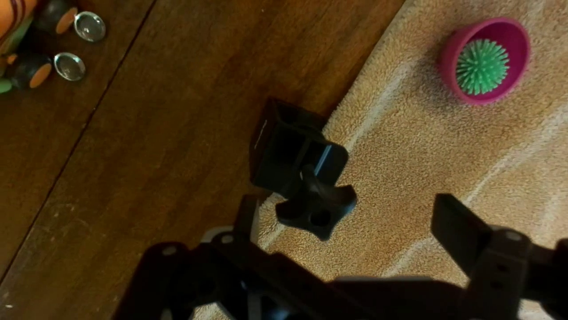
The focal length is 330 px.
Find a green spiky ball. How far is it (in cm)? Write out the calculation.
Location: (482, 68)
Edge pixels: (482, 39), (482, 93)
Apparent size = 93 − 39 = 54 px
Actual size ≈ 3.7 cm
Depth = focal length × actual size ÷ apparent size = 330 × 3.7 ÷ 54 = 22.6 cm
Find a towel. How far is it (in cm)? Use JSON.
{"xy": [431, 145], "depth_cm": 28.9}
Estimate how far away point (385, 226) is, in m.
0.324
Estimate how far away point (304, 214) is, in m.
0.160
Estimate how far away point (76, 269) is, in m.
0.308
